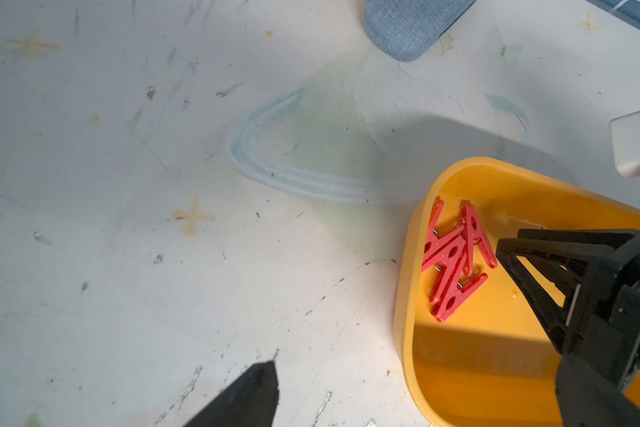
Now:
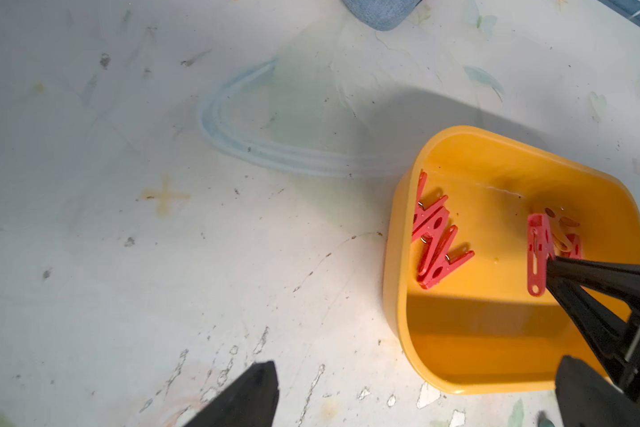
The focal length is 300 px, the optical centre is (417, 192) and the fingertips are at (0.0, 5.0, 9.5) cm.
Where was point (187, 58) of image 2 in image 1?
[222, 90]
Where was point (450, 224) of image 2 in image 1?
[466, 253]
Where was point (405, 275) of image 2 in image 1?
[414, 302]
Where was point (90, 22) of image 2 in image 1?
[142, 59]
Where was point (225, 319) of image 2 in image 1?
[239, 338]
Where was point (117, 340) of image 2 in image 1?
[139, 352]
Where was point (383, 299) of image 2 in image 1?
[393, 328]
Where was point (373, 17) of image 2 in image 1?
[395, 49]
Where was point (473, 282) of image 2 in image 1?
[488, 315]
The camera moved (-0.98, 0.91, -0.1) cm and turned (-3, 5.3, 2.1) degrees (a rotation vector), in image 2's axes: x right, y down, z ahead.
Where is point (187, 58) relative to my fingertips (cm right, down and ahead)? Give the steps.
In image 1: (222, 90)
Lens distortion: small
With the camera's turn undone = (222, 90) rotated by (3, -5.3, -2.1) degrees = (171, 73)
Shift in x = 171 − 187 = -16 px
Pixels from centre = 171 − 417 = -246 px
Depth = (focal length × move right − pixels from centre × move ahead) / shift = (300 × (-0.98) − (-246) × (-0.1)) / (-16) = (-294 − 24.6) / (-16) = -318.6 / (-16) = 19.9 cm
Right of the camera ≈ -15.2 cm
Down from the camera ≈ -8.4 cm
From the fingertips = (right, down, depth) − fingertips = (-15.2, -8.4, 19.9) − (0.0, 5.0, 9.5) = (-15.2, -13.4, 10.4) cm
If I closed now, would that point be between the fingertips? no
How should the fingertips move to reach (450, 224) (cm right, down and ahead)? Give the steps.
In image 1: (466, 253)
Lens distortion: small, but non-square pixels can throw off triangulation
Depth by eye ≈ 26.9 cm
Right of the camera ≈ 3.0 cm
Down from the camera ≈ 2.7 cm
From the fingertips = (right, down, depth) − fingertips = (3.0, 2.7, 26.9) − (0.0, 5.0, 9.5) = (3.0, -2.3, 17.4) cm
If I closed now, would that point be between the fingertips? no
